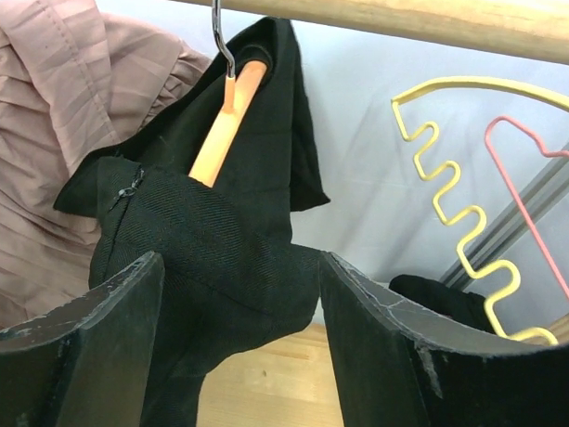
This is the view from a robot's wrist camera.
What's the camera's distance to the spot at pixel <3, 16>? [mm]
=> 204 mm.
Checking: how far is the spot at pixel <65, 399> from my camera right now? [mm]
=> 64 mm.
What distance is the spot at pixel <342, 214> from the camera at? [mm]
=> 621 mm.
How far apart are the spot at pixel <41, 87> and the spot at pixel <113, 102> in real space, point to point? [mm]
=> 63 mm.
